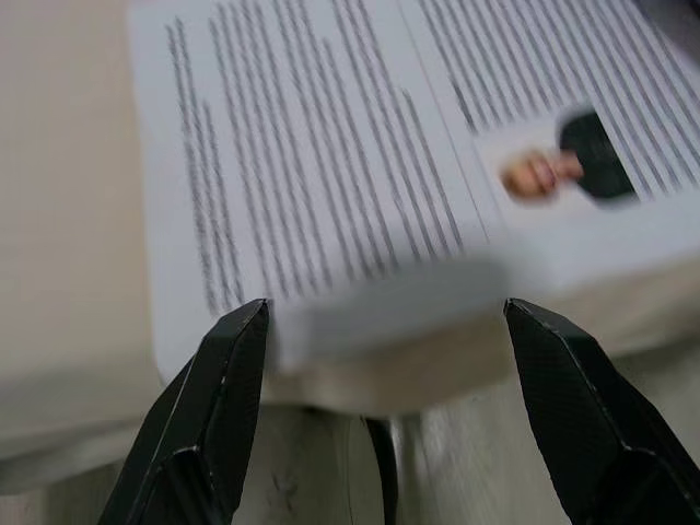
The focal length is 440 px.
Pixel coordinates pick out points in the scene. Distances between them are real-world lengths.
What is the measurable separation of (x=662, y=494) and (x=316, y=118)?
113 mm

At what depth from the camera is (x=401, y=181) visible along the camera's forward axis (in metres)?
0.122

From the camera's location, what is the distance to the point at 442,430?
0.506 m

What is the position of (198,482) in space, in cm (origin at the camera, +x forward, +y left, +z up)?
(6.9, 2.4, -3.5)

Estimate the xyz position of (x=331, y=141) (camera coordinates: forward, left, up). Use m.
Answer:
(0.126, 0.005, 0.033)

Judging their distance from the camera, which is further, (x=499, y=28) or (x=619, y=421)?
(x=499, y=28)

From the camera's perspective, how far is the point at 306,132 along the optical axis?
0.416 ft

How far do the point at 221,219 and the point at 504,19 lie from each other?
0.106 meters

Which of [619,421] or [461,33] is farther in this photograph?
[461,33]

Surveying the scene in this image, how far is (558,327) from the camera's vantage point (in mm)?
90

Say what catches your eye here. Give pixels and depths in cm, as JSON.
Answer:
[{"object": "small photograph", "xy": [594, 158], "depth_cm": 12.3}]

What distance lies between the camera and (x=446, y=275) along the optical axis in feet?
0.380

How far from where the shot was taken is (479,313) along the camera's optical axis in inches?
4.56

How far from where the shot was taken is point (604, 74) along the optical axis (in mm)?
129

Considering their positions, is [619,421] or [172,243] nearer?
[619,421]

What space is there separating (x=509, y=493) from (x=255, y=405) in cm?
47.8

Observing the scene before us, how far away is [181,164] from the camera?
127 millimetres

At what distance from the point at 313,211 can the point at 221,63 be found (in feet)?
0.188
